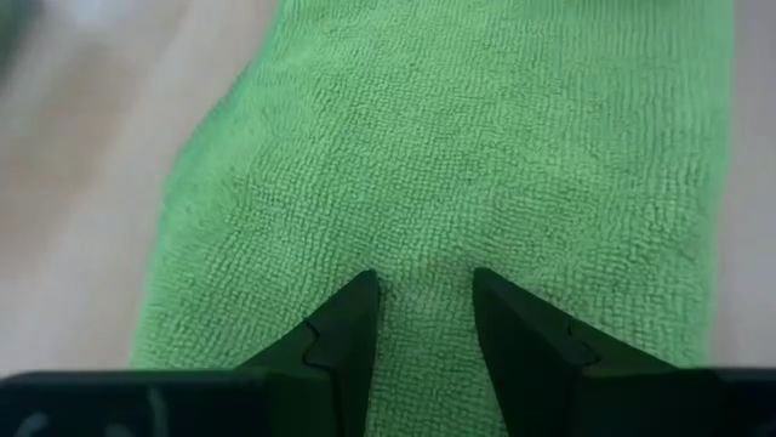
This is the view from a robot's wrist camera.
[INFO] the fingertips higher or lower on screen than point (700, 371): higher
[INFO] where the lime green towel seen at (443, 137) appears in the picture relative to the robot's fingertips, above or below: above
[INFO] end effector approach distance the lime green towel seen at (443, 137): 1.4 centimeters
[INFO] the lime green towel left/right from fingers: right: 0.4 centimeters
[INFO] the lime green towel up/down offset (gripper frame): up: 4.0 centimeters
